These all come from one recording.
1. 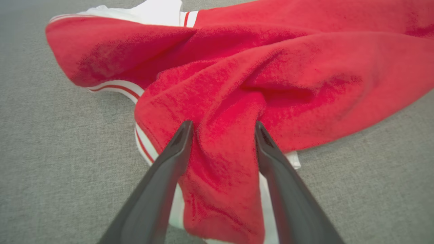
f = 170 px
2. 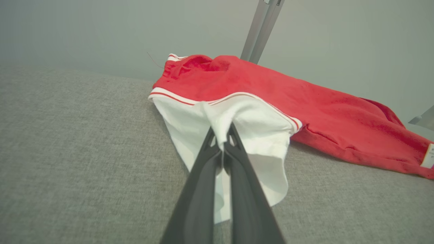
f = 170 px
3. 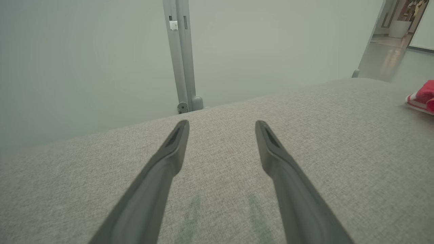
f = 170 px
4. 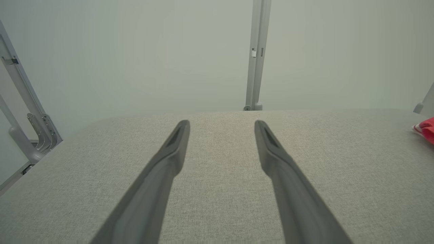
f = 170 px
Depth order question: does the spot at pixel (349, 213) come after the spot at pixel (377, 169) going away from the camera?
No
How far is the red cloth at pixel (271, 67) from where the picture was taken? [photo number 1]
107 millimetres
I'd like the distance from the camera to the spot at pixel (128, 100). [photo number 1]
149 millimetres
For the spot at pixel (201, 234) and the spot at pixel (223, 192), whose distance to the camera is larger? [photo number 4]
The spot at pixel (223, 192)
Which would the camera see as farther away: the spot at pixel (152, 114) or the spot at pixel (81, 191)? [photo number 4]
The spot at pixel (152, 114)
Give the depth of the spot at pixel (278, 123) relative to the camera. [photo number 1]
117 millimetres
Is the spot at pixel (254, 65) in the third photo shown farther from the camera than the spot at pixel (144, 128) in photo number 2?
Yes
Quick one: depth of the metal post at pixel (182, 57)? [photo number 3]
519 millimetres
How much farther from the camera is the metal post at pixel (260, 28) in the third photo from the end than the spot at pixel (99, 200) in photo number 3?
323 millimetres
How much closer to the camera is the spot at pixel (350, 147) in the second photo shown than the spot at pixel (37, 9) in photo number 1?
59 millimetres
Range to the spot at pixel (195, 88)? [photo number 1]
108 millimetres
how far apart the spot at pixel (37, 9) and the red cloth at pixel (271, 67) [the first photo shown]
378 millimetres
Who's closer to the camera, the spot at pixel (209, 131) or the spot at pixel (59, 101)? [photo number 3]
The spot at pixel (209, 131)
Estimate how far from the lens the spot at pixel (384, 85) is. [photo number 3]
390 millimetres
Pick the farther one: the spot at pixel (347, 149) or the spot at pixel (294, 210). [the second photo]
The spot at pixel (347, 149)
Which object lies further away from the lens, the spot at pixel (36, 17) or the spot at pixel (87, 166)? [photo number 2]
The spot at pixel (36, 17)
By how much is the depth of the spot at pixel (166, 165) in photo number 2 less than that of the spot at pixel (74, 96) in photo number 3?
309 millimetres
